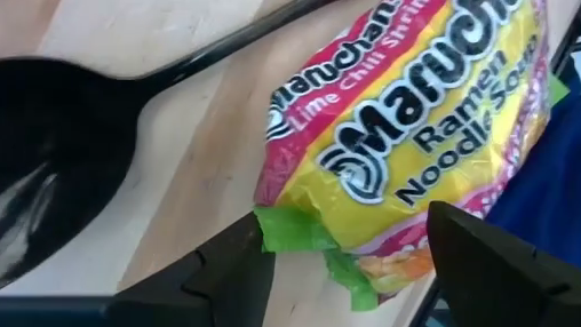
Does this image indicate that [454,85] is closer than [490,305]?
No

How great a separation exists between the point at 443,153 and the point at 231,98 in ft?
0.213

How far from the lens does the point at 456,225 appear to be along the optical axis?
0.280 feet

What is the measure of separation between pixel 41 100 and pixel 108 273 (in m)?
0.056

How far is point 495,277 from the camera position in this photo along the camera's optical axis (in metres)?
0.070

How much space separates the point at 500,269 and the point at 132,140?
0.094 meters

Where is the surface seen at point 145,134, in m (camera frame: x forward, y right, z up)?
(0.106, -0.040, 0.008)

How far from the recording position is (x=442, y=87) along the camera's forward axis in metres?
0.097

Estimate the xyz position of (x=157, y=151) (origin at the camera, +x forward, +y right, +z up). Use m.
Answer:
(0.110, -0.038, 0.004)

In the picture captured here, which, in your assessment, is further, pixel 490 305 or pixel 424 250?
pixel 424 250

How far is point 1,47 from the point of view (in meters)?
0.084

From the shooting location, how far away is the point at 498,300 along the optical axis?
7.0 cm

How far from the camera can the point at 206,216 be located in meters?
0.127

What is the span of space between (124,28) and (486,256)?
9.9 cm

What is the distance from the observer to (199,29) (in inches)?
4.07

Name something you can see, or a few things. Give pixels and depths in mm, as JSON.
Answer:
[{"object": "black spoon", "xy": [31, 160], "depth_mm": 85}, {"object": "ramen noodle packet", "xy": [421, 138], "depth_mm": 98}]

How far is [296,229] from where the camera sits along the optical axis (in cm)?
9.7
